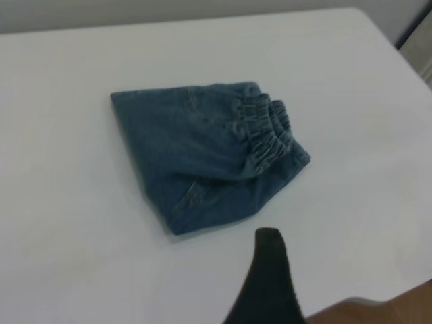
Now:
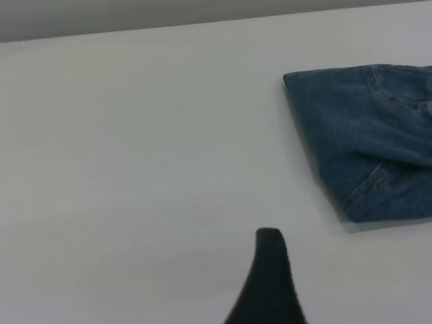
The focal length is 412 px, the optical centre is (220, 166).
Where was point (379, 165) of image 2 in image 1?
[194, 182]
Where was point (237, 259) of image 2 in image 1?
[70, 285]
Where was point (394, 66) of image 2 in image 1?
[207, 88]
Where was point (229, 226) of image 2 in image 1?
[60, 254]
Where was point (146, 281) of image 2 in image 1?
out of view
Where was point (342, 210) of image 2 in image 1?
[166, 224]
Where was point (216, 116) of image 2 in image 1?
[41, 140]
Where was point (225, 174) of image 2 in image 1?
[54, 201]
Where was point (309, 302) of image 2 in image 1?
[138, 312]
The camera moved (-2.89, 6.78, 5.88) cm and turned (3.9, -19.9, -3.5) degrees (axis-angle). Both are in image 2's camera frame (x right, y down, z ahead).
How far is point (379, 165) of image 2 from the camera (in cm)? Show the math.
Match in image 1: (194, 182)
Lens distortion: small
With the camera's turn undone = (194, 182) rotated by (-3.9, 19.9, 3.5) degrees = (339, 215)
Shift in y = 215 - 165 = 50 px
Pixels from centre = 215 - 166 = 49 px
Depth = (focal length * move down - pixels from centre * move ahead) / shift = (412 * 6.78 - 49 * 5.88) / 50 = (2793.36 - 288.12) / 50 = 2505.24 / 50 = 50.1 cm
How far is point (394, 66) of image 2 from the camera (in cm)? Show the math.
Match in image 1: (207, 88)
Lens distortion: small
With the camera's turn undone = (207, 88) rotated by (-3.9, 19.9, 3.5) degrees = (358, 117)
Shift in y = 117 - 66 = 51 px
Pixels from centre = 117 - 166 = -49 px
Depth = (focal length * move down - pixels from centre * move ahead) / shift = (412 * 6.78 - (-49) * 5.88) / 51 = (2793.36 - (-288.12)) / 51 = 3081.48 / 51 = 60.4 cm
